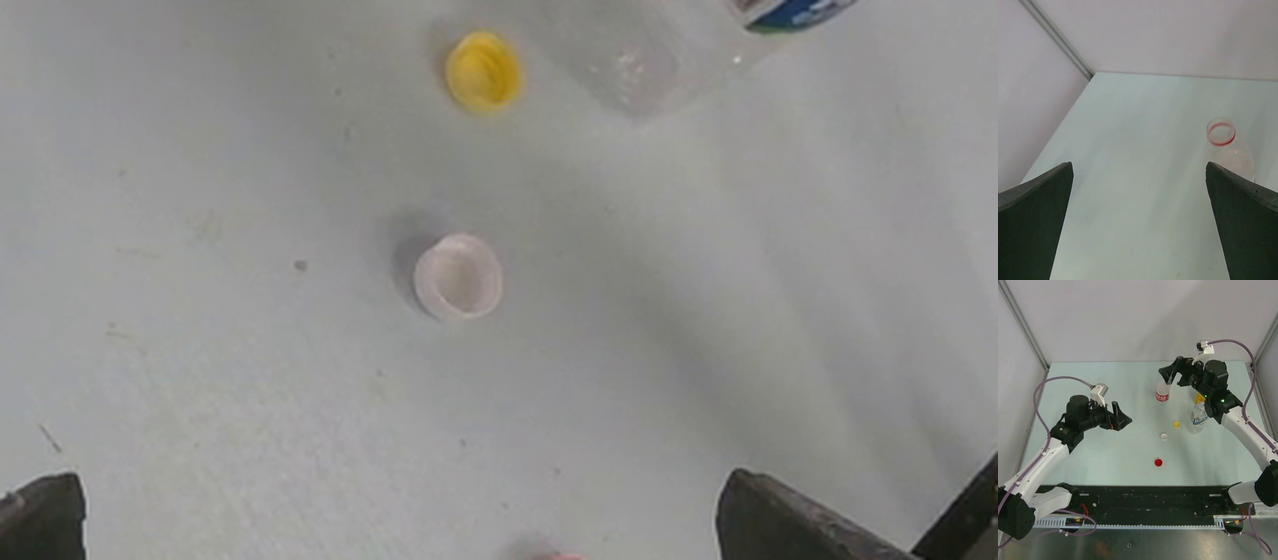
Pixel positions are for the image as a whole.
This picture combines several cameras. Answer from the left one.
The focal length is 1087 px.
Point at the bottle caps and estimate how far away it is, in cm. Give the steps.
Pixel: (458, 272)
Opposite edges: (443, 237), (471, 319)
Size in pixels = √((471 - 443)² + (319 - 237)²) = 87 px
Physical size ≈ 3.2 cm
Depth = focal length · physical size / size in pixels = 1087 · 3.2 / 87 = 40.0 cm
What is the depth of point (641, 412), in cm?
44.1
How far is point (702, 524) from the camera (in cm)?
44.4
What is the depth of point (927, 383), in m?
0.535
